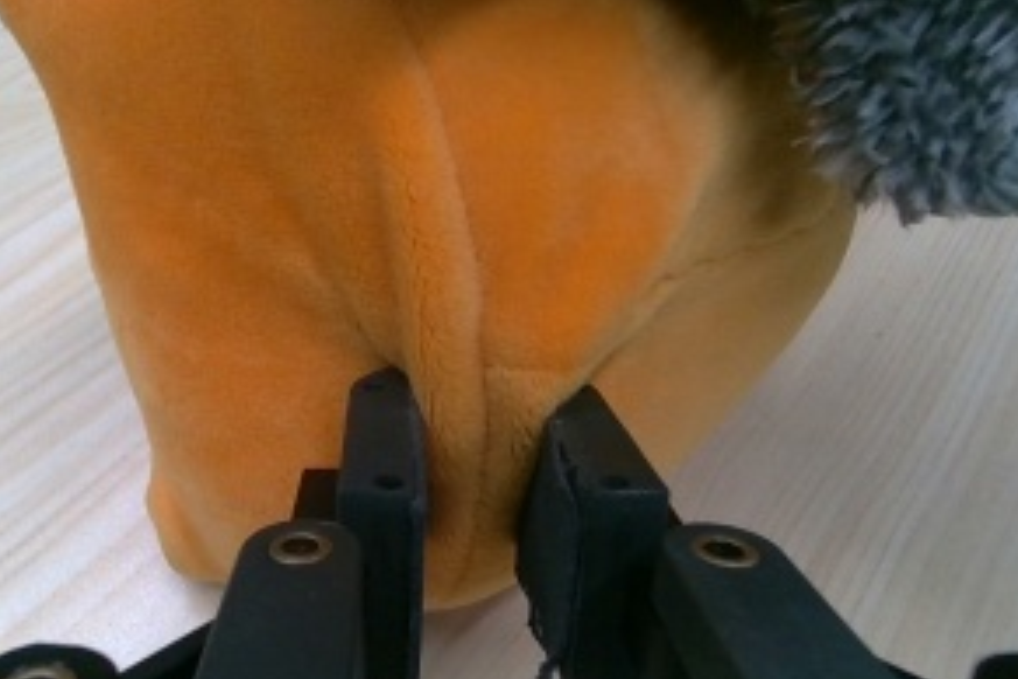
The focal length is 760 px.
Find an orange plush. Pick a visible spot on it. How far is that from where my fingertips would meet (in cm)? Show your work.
Where the fingertips would meet: pixel (467, 446), depth ≈ 11.4 cm
Orange plush: pixel (456, 176), depth ≈ 8.9 cm
Ahead = object depth - fingertip depth = 8.9 - 11.4 = -2.5 cm
Right of the fingertips ≈ -0.3 cm
Down from the fingertips ≈ -3.3 cm
Straight-line distance = sqrt(ahead^2 + right^2 + down^2) = sqrt((-2.5)^2 + (-0.3)^2 + (-3.3)^2) = 4.2 cm
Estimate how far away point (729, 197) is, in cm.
8.7
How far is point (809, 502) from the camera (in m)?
0.156
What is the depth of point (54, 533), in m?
0.153
